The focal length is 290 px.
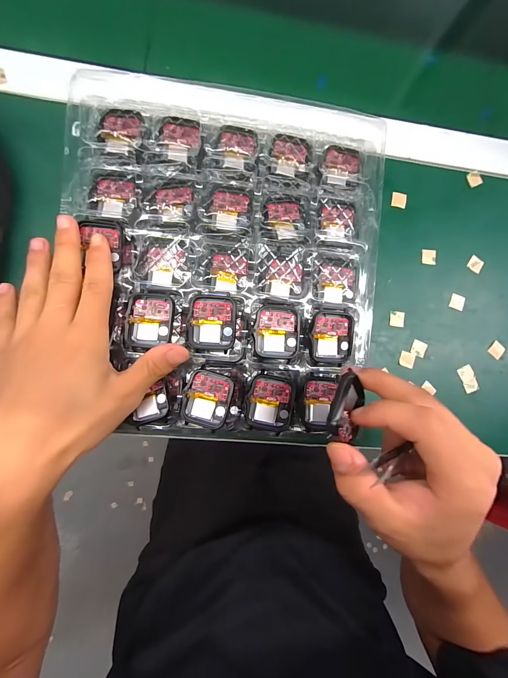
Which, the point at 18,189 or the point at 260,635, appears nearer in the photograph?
the point at 18,189

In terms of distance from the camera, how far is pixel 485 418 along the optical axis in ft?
0.991

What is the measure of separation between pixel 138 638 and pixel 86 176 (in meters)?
0.484

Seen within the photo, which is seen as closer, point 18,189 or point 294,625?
point 18,189

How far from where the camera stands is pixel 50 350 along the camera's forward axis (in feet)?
0.636

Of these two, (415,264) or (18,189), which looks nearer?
(18,189)

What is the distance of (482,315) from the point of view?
308 mm

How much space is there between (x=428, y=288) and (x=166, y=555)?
43.0cm

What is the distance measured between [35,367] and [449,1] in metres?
0.919

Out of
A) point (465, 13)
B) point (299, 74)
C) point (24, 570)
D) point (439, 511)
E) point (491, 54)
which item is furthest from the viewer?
point (491, 54)

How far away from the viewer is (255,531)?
1.173ft

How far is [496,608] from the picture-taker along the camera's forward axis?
280mm

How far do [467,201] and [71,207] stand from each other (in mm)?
390

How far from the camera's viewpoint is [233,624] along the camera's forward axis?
30.3 centimetres

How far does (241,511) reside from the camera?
364mm

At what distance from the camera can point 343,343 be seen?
0.817 feet

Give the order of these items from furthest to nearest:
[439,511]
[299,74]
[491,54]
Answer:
[491,54] → [299,74] → [439,511]

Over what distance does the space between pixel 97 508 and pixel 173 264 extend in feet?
3.120

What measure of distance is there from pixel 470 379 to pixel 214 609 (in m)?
0.361

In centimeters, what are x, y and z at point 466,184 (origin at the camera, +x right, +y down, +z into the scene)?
(23.0, -16.7, 31.4)

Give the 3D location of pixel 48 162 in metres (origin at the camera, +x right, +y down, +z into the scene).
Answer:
(-0.192, -0.165, 0.272)

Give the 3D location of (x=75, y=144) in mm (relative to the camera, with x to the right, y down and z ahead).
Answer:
(-142, -154, 231)

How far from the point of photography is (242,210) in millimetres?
254
